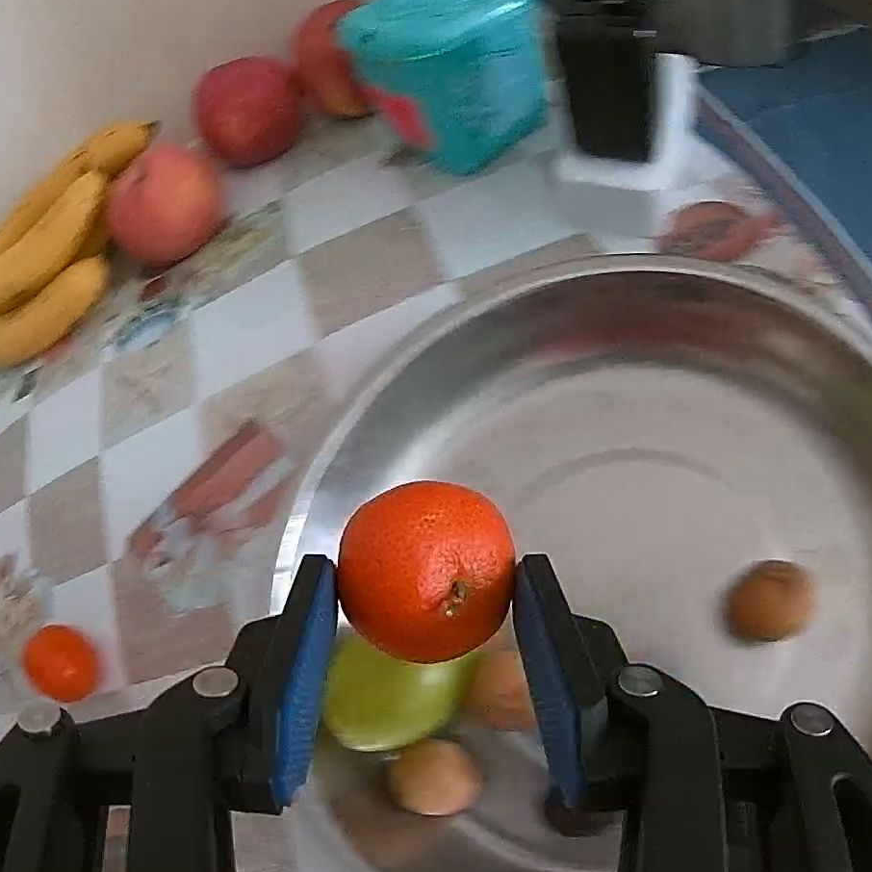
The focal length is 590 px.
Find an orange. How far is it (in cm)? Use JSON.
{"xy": [423, 559], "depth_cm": 11.1}
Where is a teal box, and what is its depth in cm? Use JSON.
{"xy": [446, 51], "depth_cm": 22.0}
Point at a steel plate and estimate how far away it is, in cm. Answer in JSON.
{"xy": [664, 424], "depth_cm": 19.9}
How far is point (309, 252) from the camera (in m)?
0.294
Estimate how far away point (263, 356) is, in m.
0.271
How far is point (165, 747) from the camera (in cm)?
6.2
